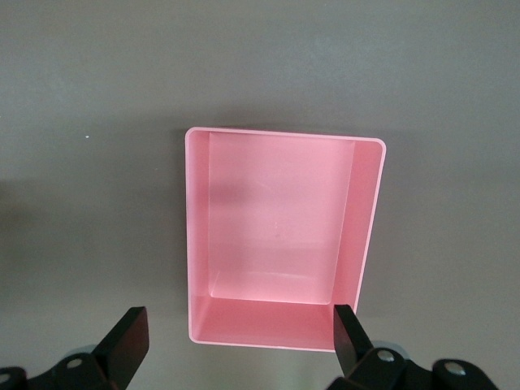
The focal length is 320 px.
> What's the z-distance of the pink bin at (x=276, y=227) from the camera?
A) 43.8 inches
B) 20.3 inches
B)
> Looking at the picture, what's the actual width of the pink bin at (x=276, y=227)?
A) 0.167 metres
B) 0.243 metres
B)
